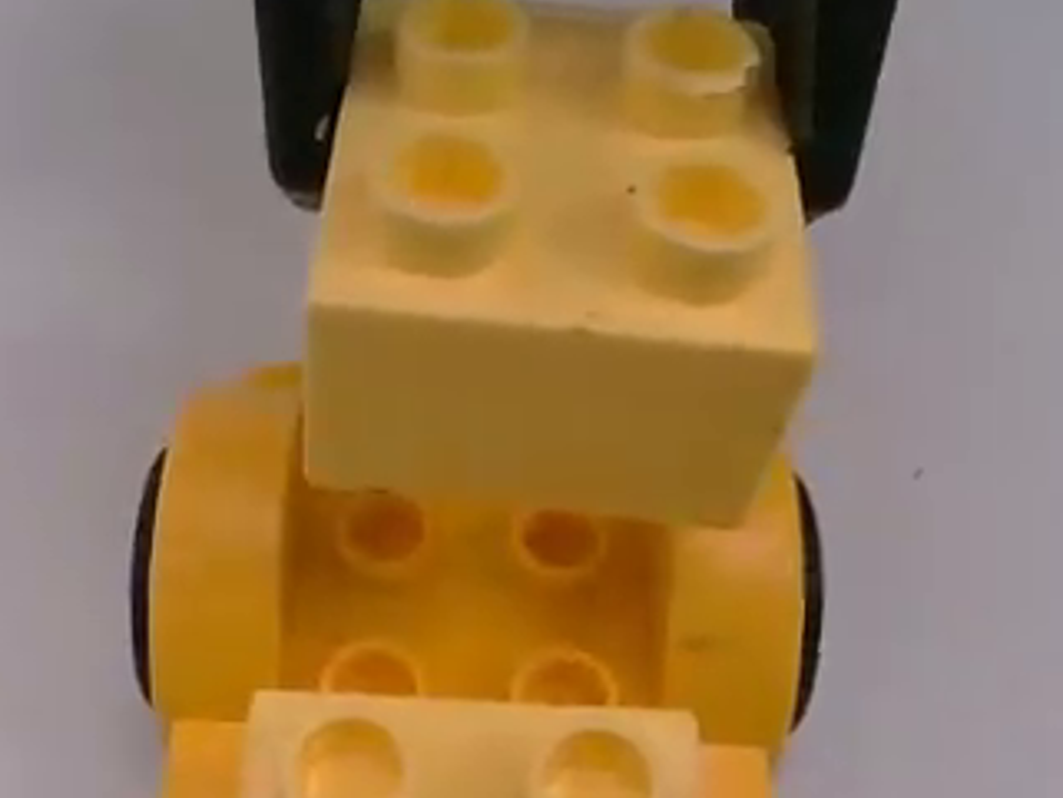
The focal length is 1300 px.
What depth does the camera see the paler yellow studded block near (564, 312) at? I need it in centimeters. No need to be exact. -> 8 cm.
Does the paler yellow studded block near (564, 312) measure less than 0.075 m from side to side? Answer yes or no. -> Yes.
